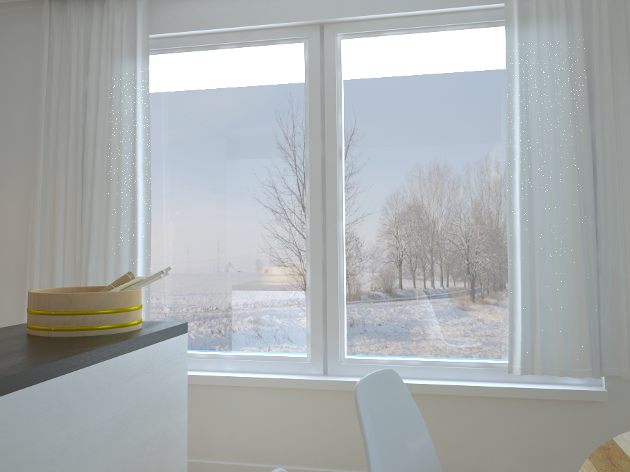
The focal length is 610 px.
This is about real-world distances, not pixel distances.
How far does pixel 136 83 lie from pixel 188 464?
2126mm

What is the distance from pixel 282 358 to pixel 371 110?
4.71ft

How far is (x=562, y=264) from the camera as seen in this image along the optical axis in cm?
294

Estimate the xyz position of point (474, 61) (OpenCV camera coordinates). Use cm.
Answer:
(84, -92, 322)

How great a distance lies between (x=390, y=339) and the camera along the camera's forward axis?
3286 millimetres

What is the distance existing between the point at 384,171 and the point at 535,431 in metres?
1.49

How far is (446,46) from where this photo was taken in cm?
325

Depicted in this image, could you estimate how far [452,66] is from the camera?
324cm

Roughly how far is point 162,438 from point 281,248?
1481 mm

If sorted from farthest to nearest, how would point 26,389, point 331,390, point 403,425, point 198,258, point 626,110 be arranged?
1. point 198,258
2. point 331,390
3. point 626,110
4. point 403,425
5. point 26,389

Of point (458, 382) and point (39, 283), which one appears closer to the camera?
point (458, 382)

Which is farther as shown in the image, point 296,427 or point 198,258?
point 198,258

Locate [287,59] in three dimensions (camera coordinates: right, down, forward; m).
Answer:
(-0.16, -1.00, 3.42)

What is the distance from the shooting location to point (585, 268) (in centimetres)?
290

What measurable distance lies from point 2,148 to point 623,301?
351 centimetres

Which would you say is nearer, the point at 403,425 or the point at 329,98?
the point at 403,425

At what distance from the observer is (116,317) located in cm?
202

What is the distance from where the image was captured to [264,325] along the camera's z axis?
3.42 m

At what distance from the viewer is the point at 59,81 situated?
3552 mm

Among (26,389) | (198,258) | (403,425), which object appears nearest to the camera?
(26,389)

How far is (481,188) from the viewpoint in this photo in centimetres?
321

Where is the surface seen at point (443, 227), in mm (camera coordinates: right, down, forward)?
(674, -47, 3241)

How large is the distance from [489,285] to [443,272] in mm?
238
